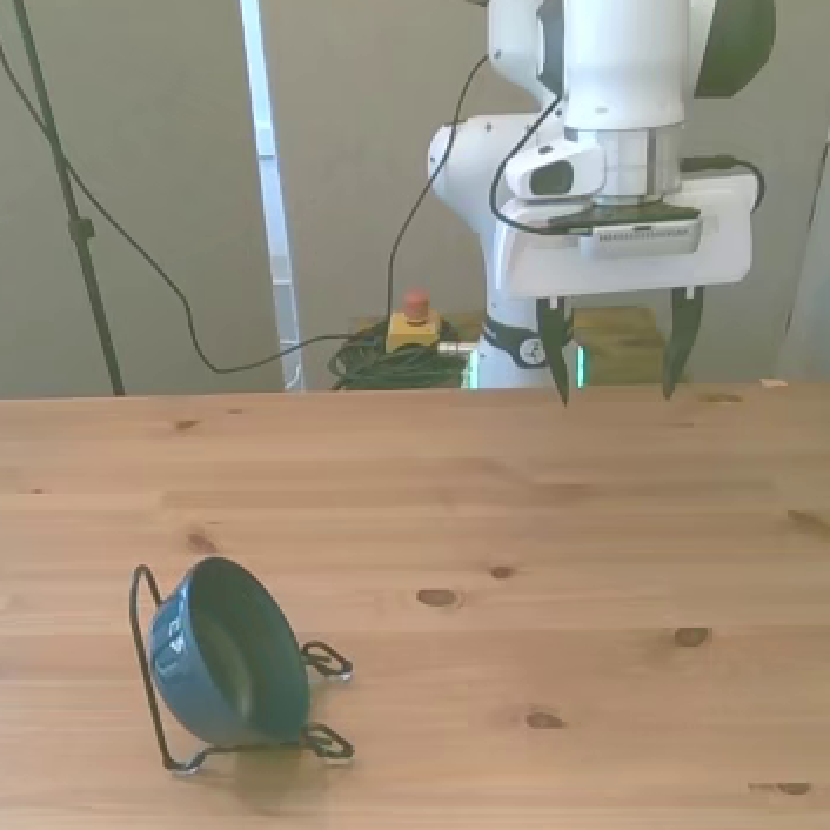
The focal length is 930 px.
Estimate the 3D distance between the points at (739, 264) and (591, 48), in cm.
20.1
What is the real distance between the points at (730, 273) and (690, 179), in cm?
7.8
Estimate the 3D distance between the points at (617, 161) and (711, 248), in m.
0.111
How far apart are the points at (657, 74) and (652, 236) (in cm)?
12.0
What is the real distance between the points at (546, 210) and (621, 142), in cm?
7.0
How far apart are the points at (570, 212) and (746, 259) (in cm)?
14.5
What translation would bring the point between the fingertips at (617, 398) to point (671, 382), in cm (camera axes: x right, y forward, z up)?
4.0, -1.8, 1.2
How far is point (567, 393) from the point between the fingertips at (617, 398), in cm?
4.6
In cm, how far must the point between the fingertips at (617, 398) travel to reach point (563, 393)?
5.0
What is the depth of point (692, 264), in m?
0.710
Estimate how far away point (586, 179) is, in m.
0.663
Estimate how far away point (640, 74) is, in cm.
62.6
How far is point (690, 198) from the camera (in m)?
0.688
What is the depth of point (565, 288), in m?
0.718
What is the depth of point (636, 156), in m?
0.649
